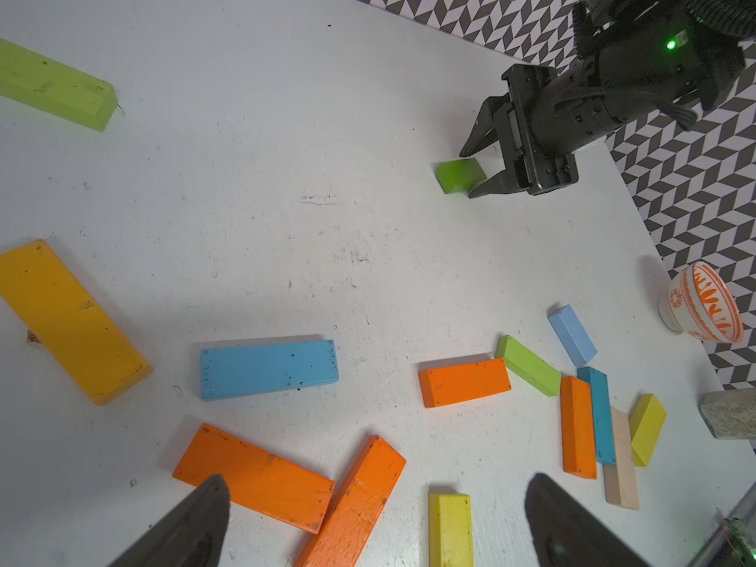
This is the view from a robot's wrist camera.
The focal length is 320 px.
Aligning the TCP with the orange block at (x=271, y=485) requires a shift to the left.
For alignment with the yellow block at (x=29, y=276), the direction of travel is left.
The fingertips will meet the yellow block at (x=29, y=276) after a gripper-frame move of 18.6 cm left, 2.1 cm up and 10.1 cm forward.
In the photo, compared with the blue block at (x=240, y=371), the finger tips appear lower.
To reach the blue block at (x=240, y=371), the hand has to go left.
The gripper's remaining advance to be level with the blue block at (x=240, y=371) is 10.0 cm.
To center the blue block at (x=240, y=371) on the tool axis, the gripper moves 7.9 cm left and 4.0 cm down.
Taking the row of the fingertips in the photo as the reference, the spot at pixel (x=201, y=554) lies below it.
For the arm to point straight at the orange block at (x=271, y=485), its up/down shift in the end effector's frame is 9.0 cm down.
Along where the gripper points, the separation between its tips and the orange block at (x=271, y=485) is 6.2 cm.
